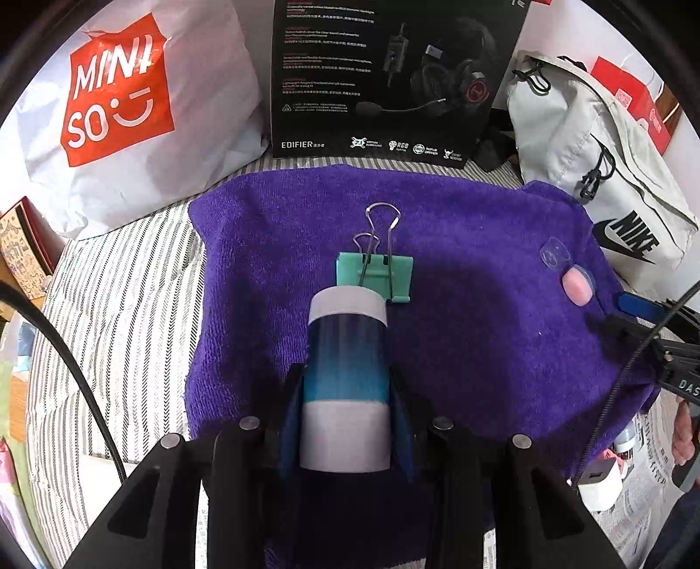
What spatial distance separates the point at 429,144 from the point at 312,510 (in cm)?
30.3

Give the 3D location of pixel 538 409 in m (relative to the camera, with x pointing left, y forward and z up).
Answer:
(-0.122, 0.127, -0.066)

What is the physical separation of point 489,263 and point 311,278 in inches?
5.14

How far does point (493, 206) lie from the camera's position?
18.8 centimetres

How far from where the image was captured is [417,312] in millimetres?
151

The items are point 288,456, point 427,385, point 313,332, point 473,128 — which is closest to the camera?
point 288,456

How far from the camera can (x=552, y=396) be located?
13.2 centimetres

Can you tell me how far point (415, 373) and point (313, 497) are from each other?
80 millimetres

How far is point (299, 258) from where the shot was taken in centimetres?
15.6

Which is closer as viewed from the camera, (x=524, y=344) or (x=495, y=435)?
(x=495, y=435)

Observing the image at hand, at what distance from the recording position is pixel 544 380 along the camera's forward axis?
0.14 m

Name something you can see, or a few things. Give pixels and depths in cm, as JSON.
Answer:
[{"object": "purple towel", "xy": [481, 350], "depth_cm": 14.4}]

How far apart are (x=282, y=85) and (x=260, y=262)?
153 millimetres

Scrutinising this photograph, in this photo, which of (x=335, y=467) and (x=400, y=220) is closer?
(x=335, y=467)

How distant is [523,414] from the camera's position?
126 mm

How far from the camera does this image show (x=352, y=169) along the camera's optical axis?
160 mm

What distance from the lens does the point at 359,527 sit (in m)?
0.09

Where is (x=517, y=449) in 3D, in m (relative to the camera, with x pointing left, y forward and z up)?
(-0.051, 0.059, -0.043)
